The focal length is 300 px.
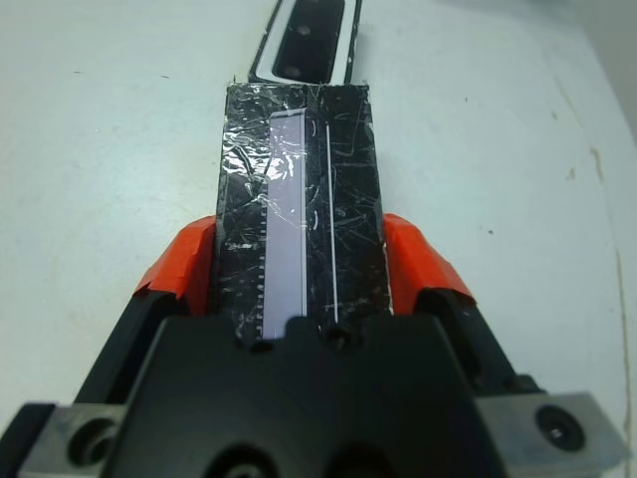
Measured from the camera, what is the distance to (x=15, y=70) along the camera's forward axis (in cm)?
15.4

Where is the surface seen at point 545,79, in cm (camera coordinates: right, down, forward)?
(17.5, -12.3, 20.9)

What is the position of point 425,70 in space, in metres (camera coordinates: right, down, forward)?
(0.081, -0.118, 0.195)

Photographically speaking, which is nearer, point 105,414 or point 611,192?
point 105,414

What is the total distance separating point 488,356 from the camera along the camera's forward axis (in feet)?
0.209

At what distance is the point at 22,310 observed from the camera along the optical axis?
0.106m

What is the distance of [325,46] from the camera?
16.1cm

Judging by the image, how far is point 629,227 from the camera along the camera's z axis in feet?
0.520

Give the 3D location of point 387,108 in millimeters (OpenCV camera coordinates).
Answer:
(51, -84, 175)

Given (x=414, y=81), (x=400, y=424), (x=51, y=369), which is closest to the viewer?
(x=400, y=424)

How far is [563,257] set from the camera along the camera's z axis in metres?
0.145

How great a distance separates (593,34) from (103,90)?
400mm

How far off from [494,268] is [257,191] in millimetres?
112

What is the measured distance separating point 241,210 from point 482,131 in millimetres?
155

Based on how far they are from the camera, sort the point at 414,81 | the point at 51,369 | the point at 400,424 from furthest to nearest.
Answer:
the point at 414,81
the point at 51,369
the point at 400,424

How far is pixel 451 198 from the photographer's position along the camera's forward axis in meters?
0.152

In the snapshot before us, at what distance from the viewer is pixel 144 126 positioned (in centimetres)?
14.7

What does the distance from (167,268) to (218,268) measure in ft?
0.061

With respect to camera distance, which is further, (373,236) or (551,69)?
(551,69)

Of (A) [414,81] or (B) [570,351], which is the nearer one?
(B) [570,351]

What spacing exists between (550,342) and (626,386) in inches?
1.51

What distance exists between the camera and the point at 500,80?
201 mm

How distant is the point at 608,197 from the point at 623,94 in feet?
0.419
